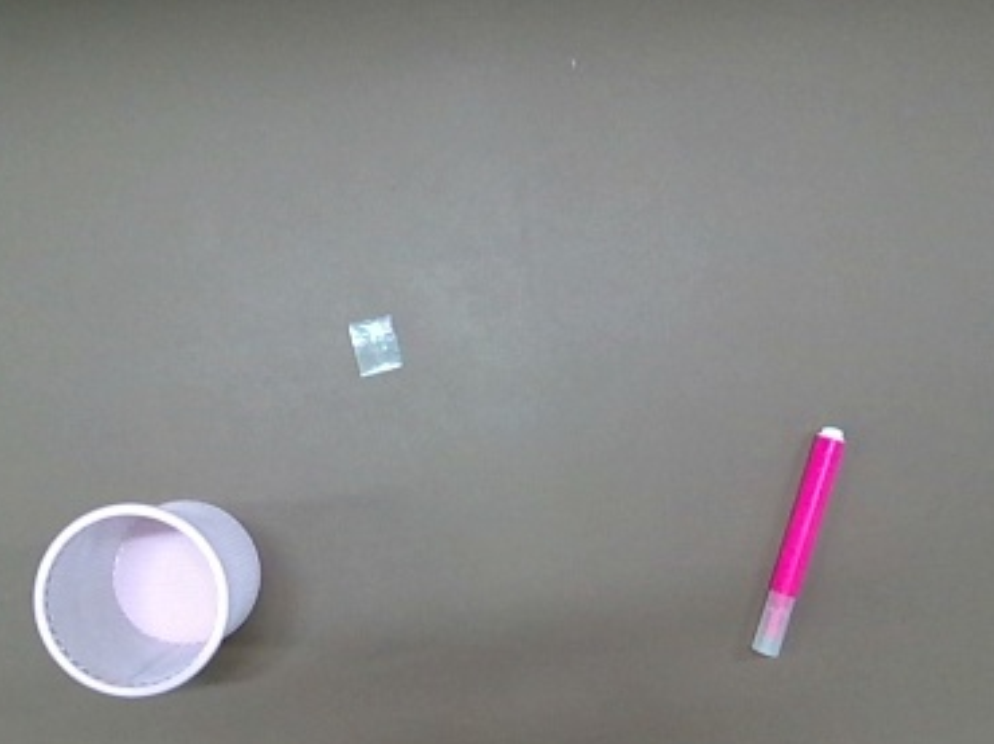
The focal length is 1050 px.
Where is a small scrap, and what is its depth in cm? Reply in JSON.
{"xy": [374, 345], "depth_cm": 57.0}
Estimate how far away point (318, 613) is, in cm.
57.5
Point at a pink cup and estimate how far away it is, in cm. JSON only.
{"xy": [141, 597], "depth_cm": 55.8}
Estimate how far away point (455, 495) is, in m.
0.575
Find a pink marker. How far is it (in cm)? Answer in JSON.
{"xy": [799, 546], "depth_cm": 57.3}
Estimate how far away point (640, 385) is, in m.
0.575
